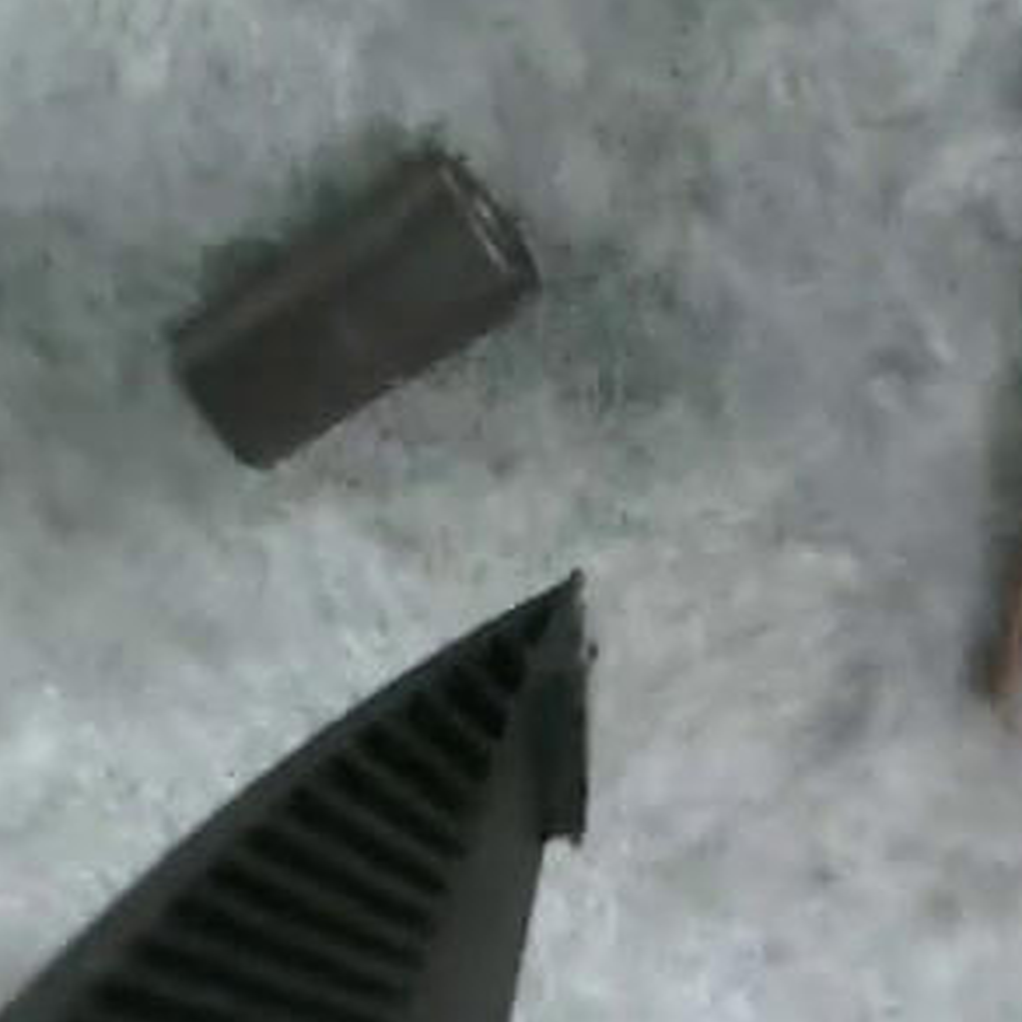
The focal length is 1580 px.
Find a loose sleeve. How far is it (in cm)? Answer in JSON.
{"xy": [351, 306], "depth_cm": 15.6}
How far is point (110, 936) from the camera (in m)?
0.090
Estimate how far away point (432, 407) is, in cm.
17.1
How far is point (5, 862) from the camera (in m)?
0.181
